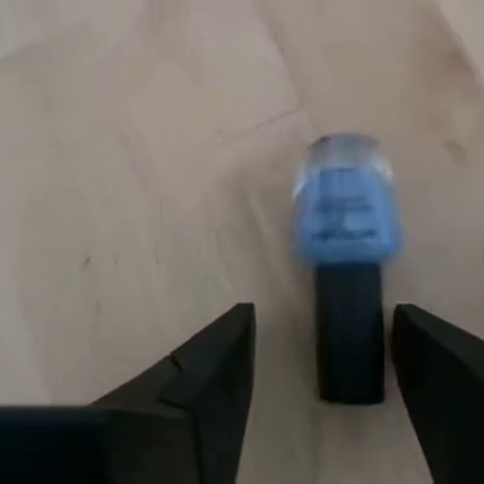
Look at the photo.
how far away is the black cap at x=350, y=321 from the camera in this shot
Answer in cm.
10.0 centimeters

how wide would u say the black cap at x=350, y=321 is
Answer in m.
0.015 meters

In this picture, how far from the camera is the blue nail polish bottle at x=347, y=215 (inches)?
3.7 inches

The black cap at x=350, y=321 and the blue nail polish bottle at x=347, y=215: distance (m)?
0.025 meters

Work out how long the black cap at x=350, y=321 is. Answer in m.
0.032 meters

